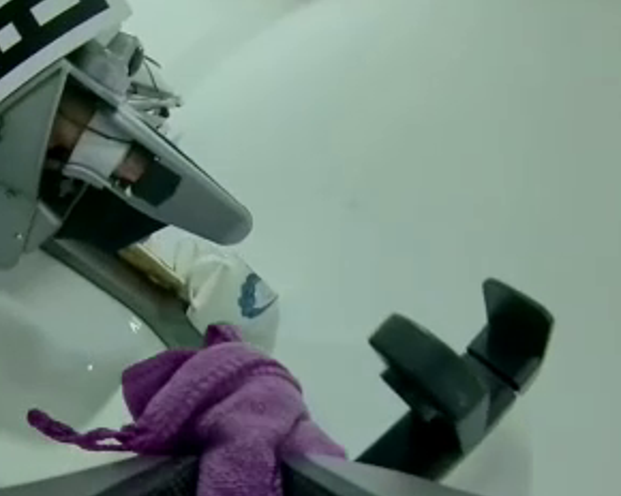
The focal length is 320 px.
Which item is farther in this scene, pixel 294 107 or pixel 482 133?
pixel 294 107

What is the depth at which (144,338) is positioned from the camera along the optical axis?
260 millimetres

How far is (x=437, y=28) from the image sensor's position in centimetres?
69.3

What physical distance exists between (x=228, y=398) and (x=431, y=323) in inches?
9.08

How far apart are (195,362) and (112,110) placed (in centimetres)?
11.0

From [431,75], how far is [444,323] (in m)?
0.484

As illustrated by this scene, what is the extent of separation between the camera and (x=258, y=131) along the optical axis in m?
0.779

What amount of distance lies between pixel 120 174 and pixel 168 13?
2197 mm

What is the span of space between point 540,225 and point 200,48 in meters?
2.037

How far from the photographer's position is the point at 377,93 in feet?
2.019

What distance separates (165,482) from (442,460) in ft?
0.496

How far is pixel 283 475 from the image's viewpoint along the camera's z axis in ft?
0.290

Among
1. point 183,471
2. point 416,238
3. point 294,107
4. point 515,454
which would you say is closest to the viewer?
point 183,471

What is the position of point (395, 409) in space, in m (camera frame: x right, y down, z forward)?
(0.074, 0.130, 0.249)

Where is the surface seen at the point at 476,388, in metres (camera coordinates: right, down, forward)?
(0.050, 0.039, 0.088)

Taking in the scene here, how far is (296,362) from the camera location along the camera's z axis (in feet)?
1.058

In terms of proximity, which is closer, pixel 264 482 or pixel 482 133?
pixel 264 482

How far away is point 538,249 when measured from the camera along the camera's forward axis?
0.281m

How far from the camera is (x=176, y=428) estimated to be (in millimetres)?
91

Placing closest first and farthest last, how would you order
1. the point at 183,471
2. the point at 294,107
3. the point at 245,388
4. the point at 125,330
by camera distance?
the point at 183,471, the point at 245,388, the point at 125,330, the point at 294,107

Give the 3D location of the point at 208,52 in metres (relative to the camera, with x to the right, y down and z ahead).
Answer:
(-0.557, -1.187, 1.747)

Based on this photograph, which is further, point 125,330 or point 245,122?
point 245,122

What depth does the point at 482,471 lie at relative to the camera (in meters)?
0.196
